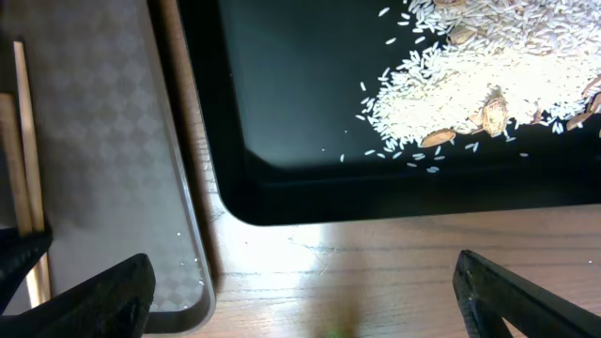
<question>The black tray at <285, 54> is how far from the camera in cm? Just the number.</question>
<answer>19.0</answer>
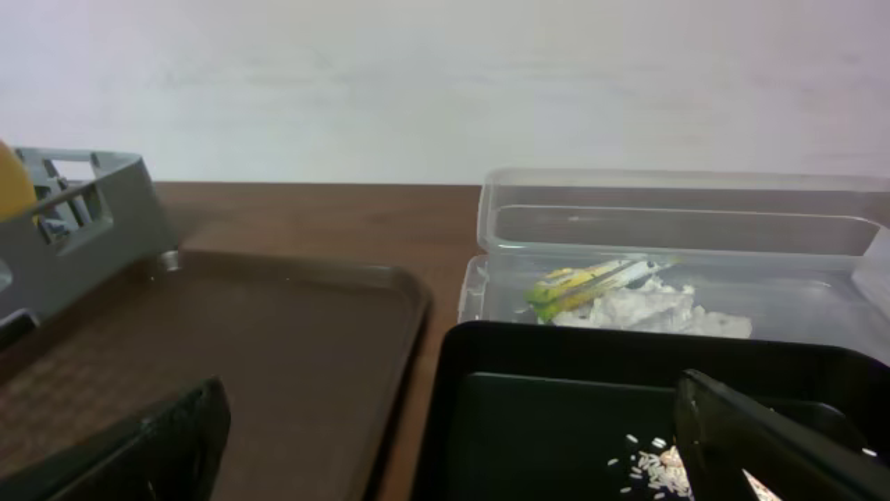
<question>The black tray at <548, 390> is how far from the camera in cm? Just the number.</question>
<answer>30.8</answer>
